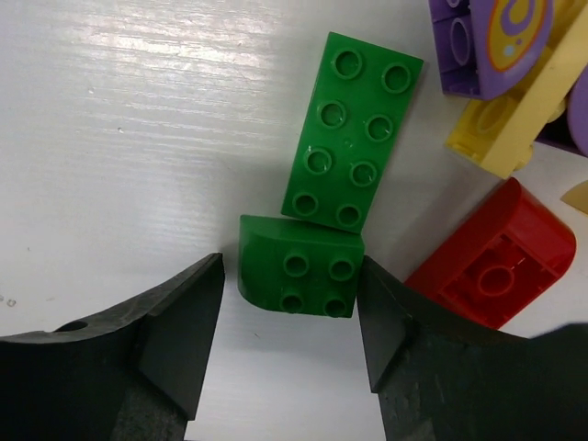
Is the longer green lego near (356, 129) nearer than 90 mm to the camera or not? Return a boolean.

False

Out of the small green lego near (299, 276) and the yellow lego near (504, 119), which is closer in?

The yellow lego.

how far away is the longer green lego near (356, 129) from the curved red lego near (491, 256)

66 mm.

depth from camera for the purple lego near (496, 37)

91 mm.

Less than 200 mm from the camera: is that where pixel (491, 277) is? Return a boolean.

True

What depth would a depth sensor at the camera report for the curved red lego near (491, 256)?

128 mm.

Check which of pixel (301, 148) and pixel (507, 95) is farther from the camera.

Pixel (301, 148).

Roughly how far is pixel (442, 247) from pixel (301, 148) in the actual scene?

68 mm.

